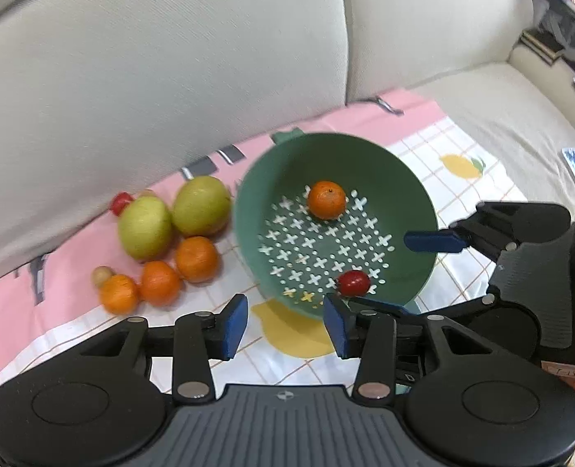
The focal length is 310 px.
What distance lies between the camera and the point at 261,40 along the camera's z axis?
32.7 cm

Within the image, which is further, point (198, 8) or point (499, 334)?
point (198, 8)

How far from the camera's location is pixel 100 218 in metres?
0.350

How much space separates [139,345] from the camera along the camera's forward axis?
79 mm

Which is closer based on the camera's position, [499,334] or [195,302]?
[499,334]

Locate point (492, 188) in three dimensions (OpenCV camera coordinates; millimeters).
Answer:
(308, -66, 385)

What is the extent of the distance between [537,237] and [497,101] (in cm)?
54.7

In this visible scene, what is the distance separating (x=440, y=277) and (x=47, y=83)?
1.623 feet

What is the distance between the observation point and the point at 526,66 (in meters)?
0.611

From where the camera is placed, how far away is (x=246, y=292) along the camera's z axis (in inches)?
12.49

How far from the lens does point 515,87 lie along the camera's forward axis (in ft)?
1.813

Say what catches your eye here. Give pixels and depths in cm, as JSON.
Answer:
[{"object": "green colander", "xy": [403, 183], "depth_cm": 30.5}]

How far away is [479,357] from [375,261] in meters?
0.278

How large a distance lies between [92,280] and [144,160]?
16.0 cm

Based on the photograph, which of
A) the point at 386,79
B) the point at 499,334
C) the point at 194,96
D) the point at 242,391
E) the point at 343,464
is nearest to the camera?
the point at 343,464

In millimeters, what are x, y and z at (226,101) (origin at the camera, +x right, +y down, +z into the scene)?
(-76, -167, 359)

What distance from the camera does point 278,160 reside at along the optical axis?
30.7 centimetres

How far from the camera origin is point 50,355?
256mm
